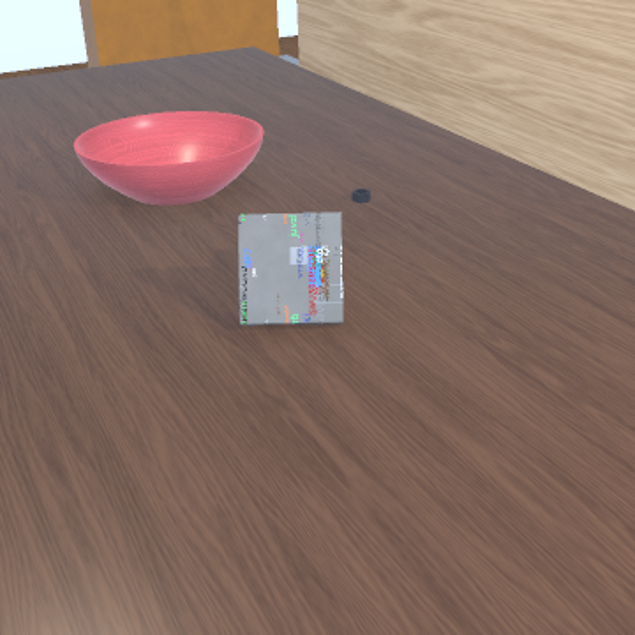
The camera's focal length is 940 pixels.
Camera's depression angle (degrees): 27 degrees
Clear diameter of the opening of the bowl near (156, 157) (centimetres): 21.0 centimeters
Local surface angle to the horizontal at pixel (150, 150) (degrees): 44 degrees
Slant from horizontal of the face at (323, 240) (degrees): 59 degrees
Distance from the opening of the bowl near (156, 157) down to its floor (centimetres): 6.0 centimeters
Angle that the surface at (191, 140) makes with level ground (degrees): 49 degrees
